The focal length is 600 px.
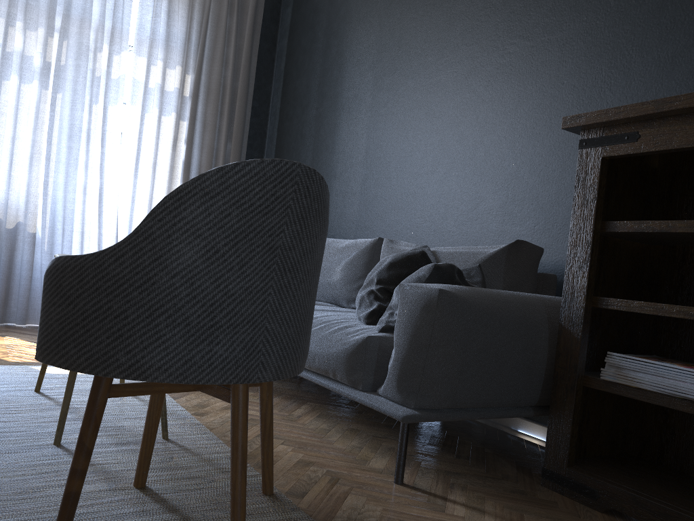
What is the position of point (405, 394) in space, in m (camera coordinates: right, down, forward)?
(0.17, 0.37, 1.77)

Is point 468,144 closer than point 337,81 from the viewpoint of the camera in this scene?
Yes

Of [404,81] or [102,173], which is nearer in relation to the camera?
[404,81]

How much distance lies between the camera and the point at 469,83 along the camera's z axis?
3.00 m

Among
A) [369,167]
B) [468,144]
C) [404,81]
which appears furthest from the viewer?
[369,167]

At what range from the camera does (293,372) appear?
4.41 feet

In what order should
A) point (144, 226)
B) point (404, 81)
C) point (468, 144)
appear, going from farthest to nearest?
point (404, 81) → point (468, 144) → point (144, 226)

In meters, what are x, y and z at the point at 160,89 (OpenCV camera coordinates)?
(-1.38, -1.33, 4.44)

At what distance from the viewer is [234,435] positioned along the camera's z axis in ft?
4.10

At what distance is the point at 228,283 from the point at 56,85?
11.7 feet

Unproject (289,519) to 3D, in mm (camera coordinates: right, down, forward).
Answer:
(-138, 592, 1428)

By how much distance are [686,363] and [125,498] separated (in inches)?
61.9

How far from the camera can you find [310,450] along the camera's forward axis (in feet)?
6.56

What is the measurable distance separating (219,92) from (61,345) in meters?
3.80

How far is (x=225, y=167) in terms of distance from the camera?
3.70 ft

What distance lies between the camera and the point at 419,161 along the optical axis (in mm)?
3286

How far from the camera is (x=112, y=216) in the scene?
4.26 m

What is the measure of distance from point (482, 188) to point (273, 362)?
1.87 meters

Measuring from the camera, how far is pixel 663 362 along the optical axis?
5.59ft

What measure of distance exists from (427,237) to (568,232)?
876mm

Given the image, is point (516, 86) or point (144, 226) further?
point (516, 86)

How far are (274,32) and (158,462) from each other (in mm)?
4215

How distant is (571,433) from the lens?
1.83 metres
